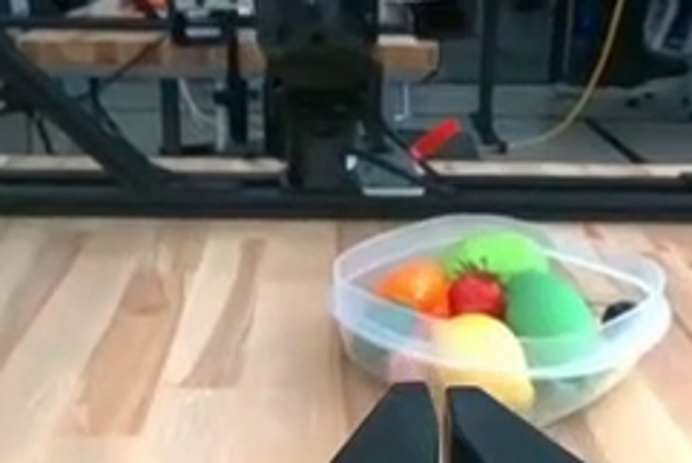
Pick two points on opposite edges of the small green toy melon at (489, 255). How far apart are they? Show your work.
Physical span ≈ 6.0 cm
Opposite edges: (443, 255), (546, 255)
Span in pixels = 546 - 443 = 103 px
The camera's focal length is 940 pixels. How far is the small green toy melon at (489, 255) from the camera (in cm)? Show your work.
Depth = focal length * physical span / span in pixels = 940 * 6.0 / 103 = 54.8 cm
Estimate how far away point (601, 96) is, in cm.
478.8
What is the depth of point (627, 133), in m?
4.453
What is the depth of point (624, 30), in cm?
439.0
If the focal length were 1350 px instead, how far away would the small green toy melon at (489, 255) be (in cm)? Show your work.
Depth = focal length * physical span / span in pixels = 1350 * 6.0 / 103 = 78.6 cm
